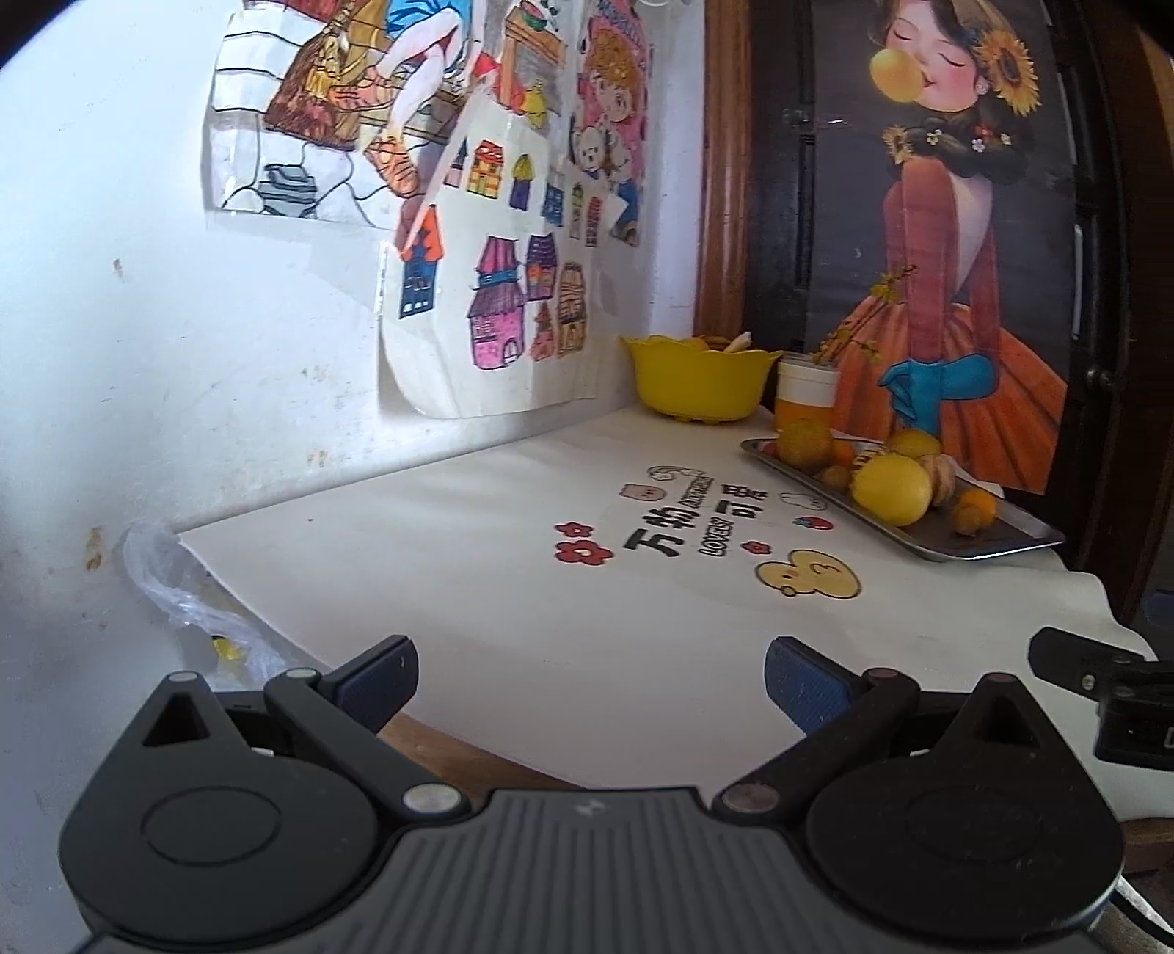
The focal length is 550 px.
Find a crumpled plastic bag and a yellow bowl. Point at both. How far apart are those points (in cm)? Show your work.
Crumpled plastic bag: at (177, 588), depth ≈ 17.3 cm
Yellow bowl: at (698, 379), depth ≈ 63.9 cm
Difference across the image ≈ 35.3 cm
Depth difference = 63.9 - 17.3 = 46.6 cm
Total distance = sqrt(difference across the image^2 + depth difference^2) = sqrt(35.3^2 + 46.6^2) = 58.5 cm
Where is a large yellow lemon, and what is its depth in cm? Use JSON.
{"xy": [892, 490], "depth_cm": 35.0}
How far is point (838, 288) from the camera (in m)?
0.895
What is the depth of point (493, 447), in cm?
44.3
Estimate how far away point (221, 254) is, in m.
0.195
